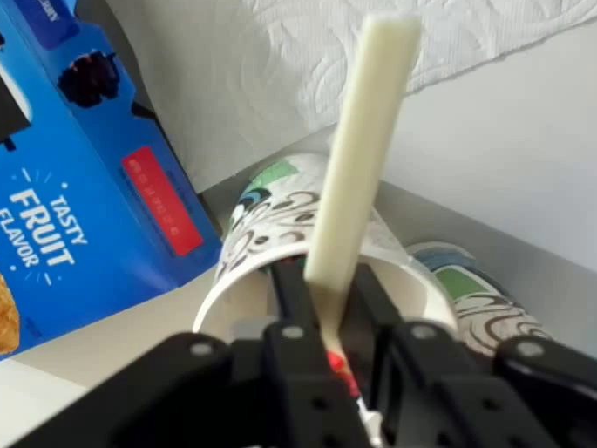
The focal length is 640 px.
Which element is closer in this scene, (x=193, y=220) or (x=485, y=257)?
(x=193, y=220)

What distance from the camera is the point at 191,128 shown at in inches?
10.96

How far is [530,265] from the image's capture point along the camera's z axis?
0.339 metres

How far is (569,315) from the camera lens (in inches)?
13.94

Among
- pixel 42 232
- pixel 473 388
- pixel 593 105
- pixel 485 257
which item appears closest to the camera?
pixel 473 388

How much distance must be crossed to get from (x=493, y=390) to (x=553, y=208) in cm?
23.8

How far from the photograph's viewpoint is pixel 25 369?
0.345 m

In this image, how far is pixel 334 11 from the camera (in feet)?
0.891

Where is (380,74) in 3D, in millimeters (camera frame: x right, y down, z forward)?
(16, -30, 133)

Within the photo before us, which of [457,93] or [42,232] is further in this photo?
[457,93]

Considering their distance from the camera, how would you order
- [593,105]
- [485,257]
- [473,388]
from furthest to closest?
[485,257] > [593,105] > [473,388]

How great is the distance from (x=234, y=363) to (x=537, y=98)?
0.736 feet

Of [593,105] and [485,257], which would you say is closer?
[593,105]

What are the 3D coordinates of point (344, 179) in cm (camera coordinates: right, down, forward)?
(1.0, -1.0, 14.5)

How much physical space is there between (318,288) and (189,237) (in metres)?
0.127

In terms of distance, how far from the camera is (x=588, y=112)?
0.303 meters

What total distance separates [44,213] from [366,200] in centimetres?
16.2

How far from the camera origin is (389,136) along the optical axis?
14.2cm

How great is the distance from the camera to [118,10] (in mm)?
258

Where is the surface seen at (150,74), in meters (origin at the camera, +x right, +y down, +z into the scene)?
(-0.063, -0.064, 0.268)

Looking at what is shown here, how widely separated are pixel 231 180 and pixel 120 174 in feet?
0.179

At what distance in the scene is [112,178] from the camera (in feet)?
0.831

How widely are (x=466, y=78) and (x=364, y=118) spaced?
16.9cm
